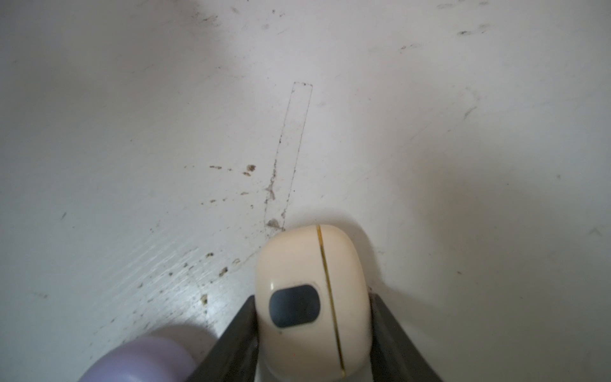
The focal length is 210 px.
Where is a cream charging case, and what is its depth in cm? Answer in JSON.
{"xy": [310, 287], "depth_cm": 8.0}
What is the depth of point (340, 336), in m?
0.08
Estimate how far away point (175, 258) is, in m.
0.11
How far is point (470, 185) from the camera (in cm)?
11.5
